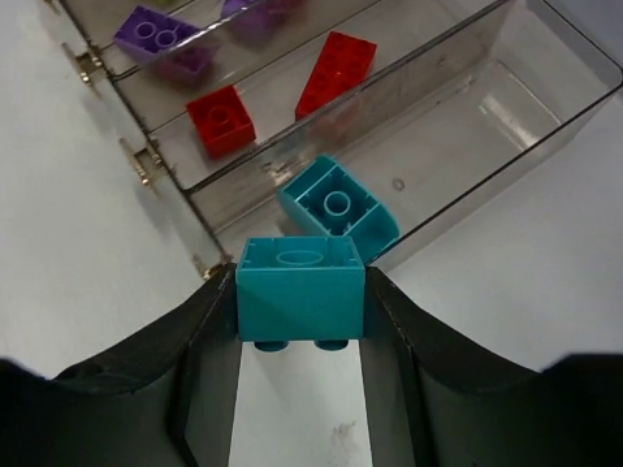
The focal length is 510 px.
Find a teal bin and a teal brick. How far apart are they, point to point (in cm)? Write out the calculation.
Teal bin: pixel (493, 122), depth ≈ 32.1 cm
Teal brick: pixel (298, 285), depth ≈ 12.4 cm
Difference across the image ≈ 14.1 cm
Depth difference = 32.1 − 12.4 = 19.7 cm
Distance = √(difference across the image² + depth difference²) = √(14.1² + 19.7²) = 24.2 cm
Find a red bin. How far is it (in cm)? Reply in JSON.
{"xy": [435, 1], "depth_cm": 35.7}
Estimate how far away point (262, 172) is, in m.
0.27
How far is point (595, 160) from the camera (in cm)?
31.1
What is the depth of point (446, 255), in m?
0.29
